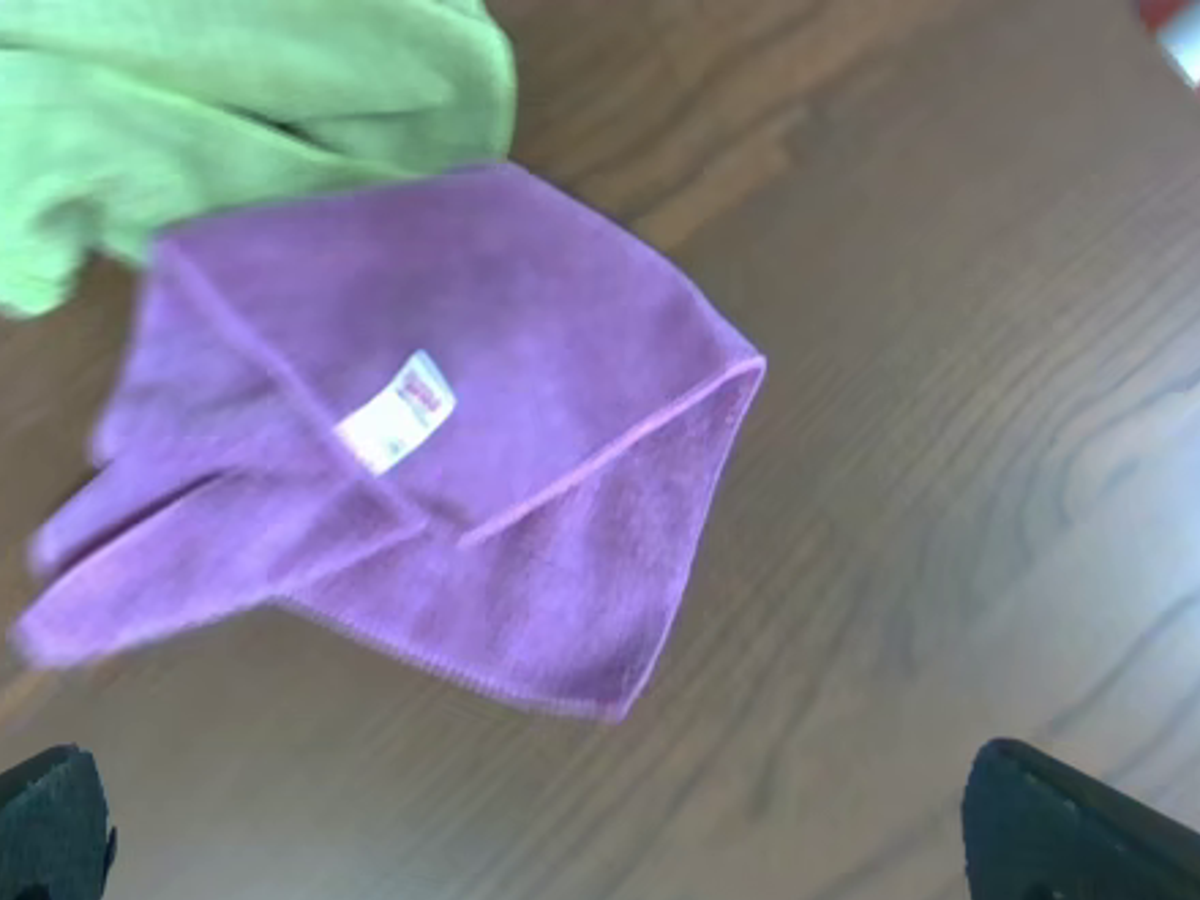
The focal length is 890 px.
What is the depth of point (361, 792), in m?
0.29
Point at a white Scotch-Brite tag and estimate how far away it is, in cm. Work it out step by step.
Position in the image: (385, 426)
Endpoints: (358, 454), (442, 376)
Size in pixels = sqrt((442 - 358)^2 + (454 - 376)^2) = 115 px
Physical size ≈ 3.6 cm
Distance = focal length * physical size / size in pixels = 890 * 3.6 / 115 = 27.9 cm
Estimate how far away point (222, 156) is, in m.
0.28
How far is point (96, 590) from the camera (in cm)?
27.7
